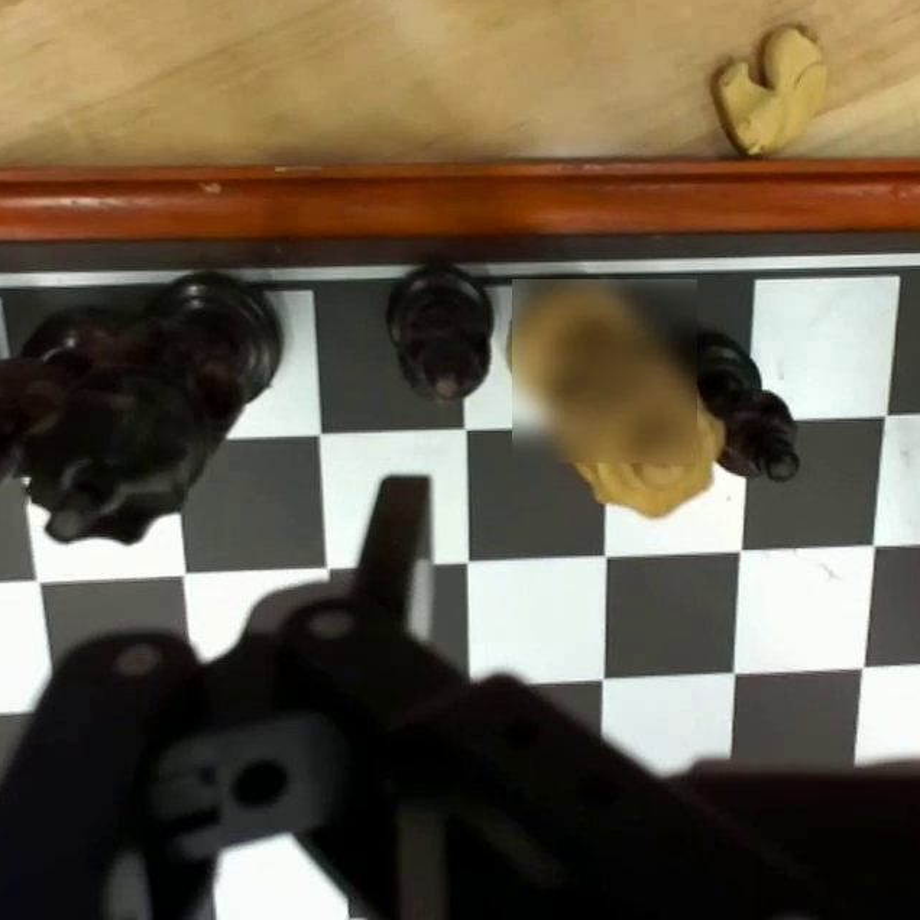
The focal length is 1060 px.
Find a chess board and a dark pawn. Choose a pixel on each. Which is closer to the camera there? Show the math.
Chess board: pixel (770, 628), depth: about 31.2 cm
Dark pawn: pixel (443, 317), depth: about 24.3 cm
Depths: 24.3 < 31.2
Closer to the camera: dark pawn
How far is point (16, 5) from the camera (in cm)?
27.3
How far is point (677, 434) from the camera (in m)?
0.25
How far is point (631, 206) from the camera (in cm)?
28.3
